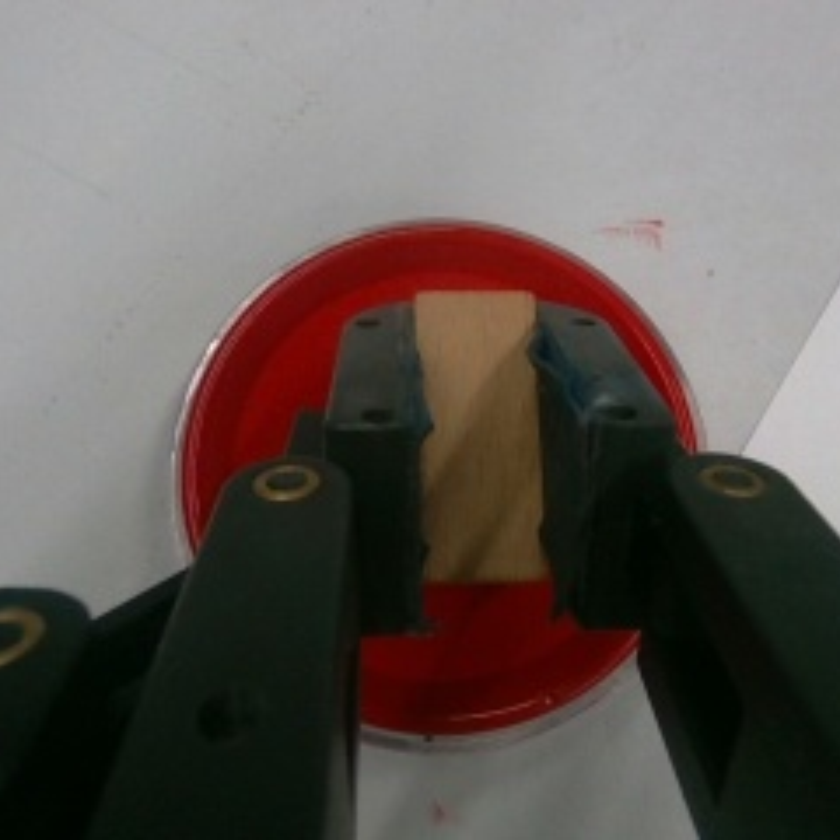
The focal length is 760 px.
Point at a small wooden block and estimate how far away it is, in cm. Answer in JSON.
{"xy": [474, 323], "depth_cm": 10.1}
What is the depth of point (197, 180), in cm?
13.6
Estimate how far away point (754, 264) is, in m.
0.135
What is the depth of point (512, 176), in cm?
13.8
